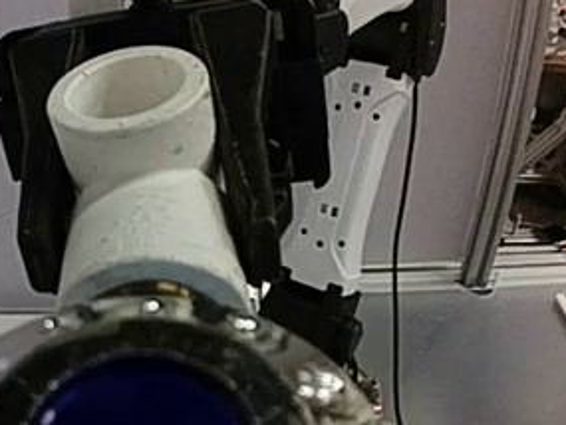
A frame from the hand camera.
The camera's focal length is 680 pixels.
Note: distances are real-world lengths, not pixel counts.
Q: Please estimate how far point (x=489, y=334) lies from point (x=455, y=165).
A: A string stretched from point (x=489, y=334) to point (x=455, y=165) would measure 0.20 m.
Q: Please estimate how far point (x=261, y=265) lies from point (x=507, y=16).
A: A string stretched from point (x=261, y=265) to point (x=507, y=16) would measure 0.64 m.
Q: Please estimate how far point (x=201, y=161) lies from point (x=479, y=94).
A: A string stretched from point (x=201, y=161) to point (x=479, y=94) would measure 0.65 m.
Q: For point (x=507, y=16) and point (x=173, y=370), how much farther from the camera is the first?
A: The front-to-back separation from point (x=173, y=370) back to point (x=507, y=16) is 0.60 m.
